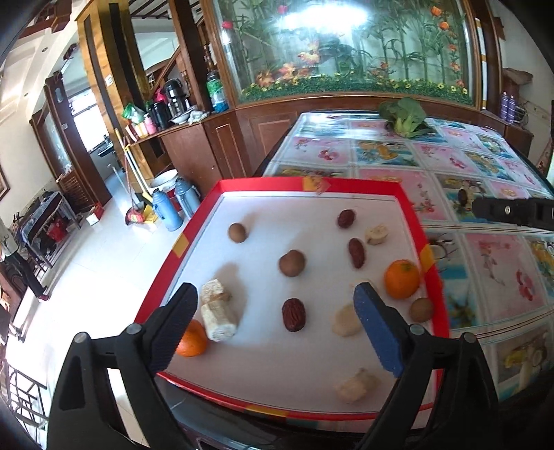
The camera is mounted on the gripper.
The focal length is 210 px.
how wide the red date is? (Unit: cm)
1.9
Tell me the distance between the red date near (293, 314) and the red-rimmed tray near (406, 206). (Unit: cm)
18.4
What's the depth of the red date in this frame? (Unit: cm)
15.4
